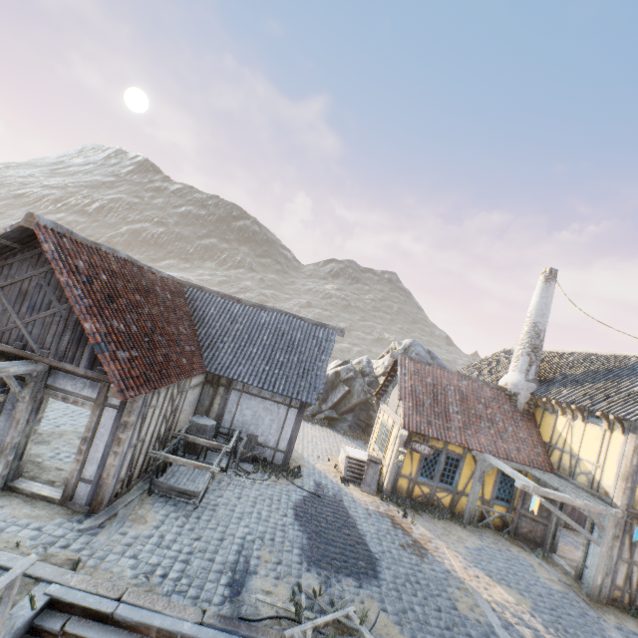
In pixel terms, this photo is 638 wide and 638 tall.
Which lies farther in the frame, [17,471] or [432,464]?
[432,464]

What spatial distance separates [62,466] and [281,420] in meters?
6.85

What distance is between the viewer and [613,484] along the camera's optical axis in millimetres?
10695

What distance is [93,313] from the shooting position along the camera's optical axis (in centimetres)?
698

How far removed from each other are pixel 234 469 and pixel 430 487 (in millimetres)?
7960

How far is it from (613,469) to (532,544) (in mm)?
4429

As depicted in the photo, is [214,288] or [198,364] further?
[214,288]

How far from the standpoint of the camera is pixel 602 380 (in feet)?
43.5

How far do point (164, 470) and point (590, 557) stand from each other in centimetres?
1396

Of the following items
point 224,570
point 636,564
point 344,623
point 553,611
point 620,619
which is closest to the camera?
point 344,623

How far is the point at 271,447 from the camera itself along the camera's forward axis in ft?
41.6

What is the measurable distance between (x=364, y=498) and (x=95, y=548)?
29.2 ft

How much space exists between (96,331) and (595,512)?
15.4 m

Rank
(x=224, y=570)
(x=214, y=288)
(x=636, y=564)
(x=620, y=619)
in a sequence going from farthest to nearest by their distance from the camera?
(x=214, y=288) > (x=636, y=564) > (x=620, y=619) > (x=224, y=570)

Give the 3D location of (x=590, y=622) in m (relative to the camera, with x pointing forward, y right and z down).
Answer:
(8.96, 7.63, 8.53)

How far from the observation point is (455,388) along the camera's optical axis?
1484 centimetres

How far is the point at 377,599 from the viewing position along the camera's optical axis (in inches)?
289

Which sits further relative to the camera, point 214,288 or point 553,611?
point 214,288

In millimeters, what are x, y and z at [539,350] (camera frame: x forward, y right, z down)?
(15422, 10675, 1518)

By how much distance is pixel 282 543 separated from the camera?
8.26 metres

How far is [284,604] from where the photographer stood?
6.42 meters

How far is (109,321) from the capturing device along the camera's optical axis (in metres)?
7.37

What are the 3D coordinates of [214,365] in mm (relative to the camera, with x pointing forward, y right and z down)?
(12125, -3960, 1762)
